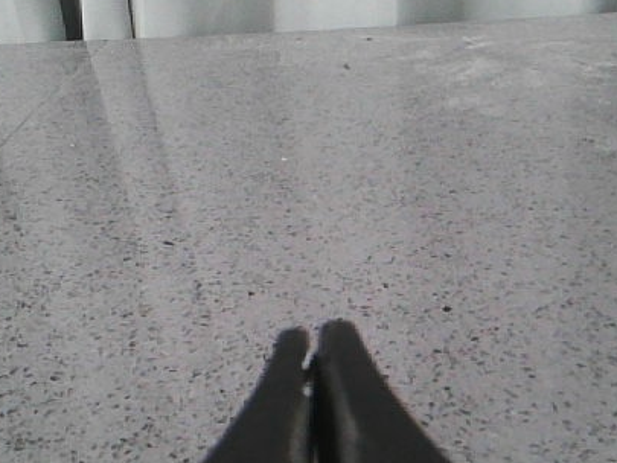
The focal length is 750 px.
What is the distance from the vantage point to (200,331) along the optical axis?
27.3 cm

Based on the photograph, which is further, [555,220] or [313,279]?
[555,220]

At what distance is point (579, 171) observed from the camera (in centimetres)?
36.9

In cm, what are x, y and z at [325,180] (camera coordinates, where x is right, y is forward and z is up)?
(0.8, 37.7, 2.6)

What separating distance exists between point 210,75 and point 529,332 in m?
0.348

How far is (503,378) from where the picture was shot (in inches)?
9.53

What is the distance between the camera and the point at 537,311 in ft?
0.892

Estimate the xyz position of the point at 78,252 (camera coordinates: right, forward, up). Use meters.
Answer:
(-0.100, 0.328, -0.009)

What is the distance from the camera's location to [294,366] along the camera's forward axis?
9.9cm

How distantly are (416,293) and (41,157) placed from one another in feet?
0.802

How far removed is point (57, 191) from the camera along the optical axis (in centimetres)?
38.4

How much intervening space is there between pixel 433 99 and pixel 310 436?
404mm

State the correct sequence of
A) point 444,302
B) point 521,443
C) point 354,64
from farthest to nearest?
point 354,64
point 444,302
point 521,443

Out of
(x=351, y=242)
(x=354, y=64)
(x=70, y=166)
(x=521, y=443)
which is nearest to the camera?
(x=521, y=443)

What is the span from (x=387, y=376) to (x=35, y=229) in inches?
7.43

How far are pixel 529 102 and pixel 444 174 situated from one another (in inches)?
4.58

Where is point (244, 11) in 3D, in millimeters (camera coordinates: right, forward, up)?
(-57, 652, 194)

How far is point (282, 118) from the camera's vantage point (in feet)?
1.504

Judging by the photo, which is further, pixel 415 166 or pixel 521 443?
pixel 415 166

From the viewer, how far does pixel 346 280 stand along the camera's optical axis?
296 mm

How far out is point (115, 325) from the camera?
0.280 metres

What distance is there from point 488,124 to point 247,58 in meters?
0.221
